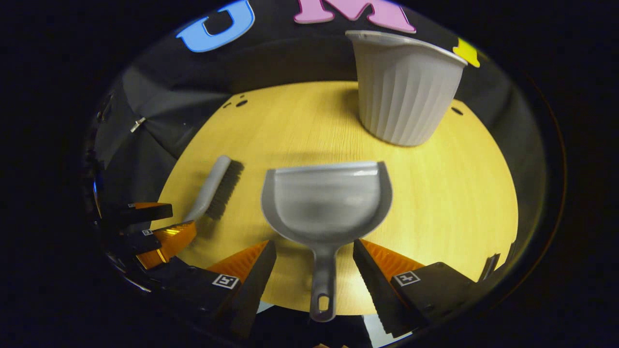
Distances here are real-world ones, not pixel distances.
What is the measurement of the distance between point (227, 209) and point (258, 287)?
0.662 ft

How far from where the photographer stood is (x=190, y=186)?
0.971 feet

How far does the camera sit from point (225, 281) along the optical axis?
0.197ft

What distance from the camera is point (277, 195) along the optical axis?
23.6 centimetres

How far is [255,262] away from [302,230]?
0.111 metres

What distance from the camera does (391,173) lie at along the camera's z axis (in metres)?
0.226

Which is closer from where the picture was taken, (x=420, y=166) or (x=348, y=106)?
(x=420, y=166)

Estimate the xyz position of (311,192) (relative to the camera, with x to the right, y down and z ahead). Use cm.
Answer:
(0.1, 2.5, 23.2)

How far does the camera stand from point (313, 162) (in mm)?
266

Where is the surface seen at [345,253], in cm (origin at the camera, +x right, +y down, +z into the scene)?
(4.6, 11.2, 17.7)

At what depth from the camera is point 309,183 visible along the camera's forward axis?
9.36 inches

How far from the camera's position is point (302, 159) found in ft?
0.897

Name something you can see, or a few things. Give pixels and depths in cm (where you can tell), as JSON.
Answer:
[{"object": "white ribbed garbage bin", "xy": [401, 87], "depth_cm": 13.9}, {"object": "broom", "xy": [215, 188]}, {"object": "grey dustpan", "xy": [329, 205], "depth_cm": 21.9}]

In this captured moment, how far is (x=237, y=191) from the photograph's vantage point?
26.0cm

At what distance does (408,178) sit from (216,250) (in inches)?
14.00

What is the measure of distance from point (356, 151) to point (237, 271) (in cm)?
25.8

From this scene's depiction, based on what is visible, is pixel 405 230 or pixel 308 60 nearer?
pixel 405 230
